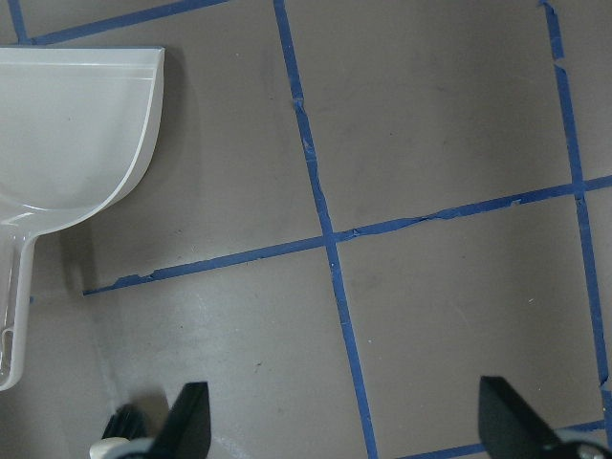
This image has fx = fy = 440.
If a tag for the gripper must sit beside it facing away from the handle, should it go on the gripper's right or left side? Right
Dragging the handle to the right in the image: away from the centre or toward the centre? Toward the centre
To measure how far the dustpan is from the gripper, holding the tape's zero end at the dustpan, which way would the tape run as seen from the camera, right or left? Right
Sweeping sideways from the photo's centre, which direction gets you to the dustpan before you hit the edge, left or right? Left
